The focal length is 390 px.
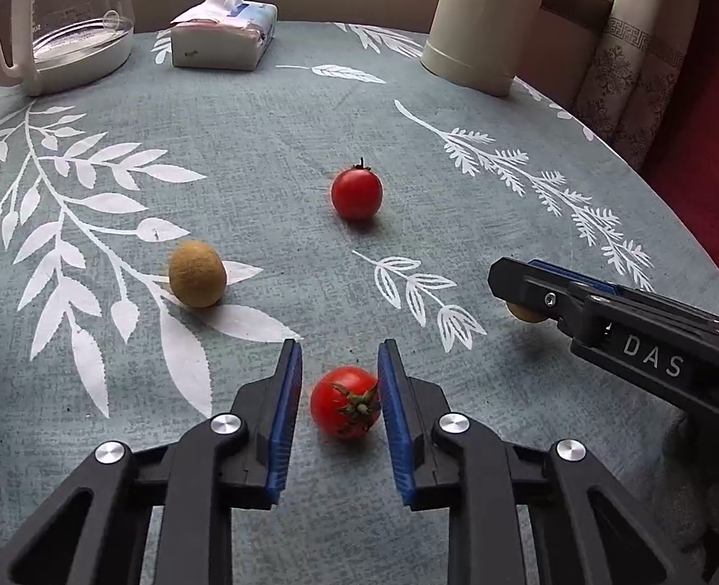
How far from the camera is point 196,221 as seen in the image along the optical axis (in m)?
0.192

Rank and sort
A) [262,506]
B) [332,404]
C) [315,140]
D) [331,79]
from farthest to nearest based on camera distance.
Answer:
[331,79]
[315,140]
[332,404]
[262,506]

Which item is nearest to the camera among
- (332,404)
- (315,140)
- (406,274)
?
(332,404)

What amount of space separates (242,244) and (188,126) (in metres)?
0.125

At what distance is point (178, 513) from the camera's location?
0.171 feet

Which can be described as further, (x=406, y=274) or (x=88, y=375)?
(x=406, y=274)

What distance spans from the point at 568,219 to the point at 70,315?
1.074 ft

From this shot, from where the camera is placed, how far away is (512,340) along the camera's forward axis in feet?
0.609

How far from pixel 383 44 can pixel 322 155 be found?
314mm

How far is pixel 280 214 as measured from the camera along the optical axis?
0.685ft

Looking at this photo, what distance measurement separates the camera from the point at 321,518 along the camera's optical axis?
0.117m

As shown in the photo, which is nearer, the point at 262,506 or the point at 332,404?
the point at 262,506

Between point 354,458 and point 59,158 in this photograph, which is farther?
point 59,158

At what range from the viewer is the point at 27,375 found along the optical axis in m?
0.118

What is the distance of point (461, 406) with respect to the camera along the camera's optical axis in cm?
15.8

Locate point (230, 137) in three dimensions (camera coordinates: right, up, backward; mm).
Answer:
(-90, 107, -242)

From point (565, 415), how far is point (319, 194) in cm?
18.3

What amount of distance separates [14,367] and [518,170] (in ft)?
1.197

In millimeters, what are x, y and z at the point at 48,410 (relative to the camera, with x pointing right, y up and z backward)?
(-124, -52, -113)

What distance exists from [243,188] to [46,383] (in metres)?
0.154

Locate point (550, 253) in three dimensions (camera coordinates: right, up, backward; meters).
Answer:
(0.127, 0.023, -0.233)

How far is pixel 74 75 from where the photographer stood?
26.0 centimetres

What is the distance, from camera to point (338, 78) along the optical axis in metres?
0.329
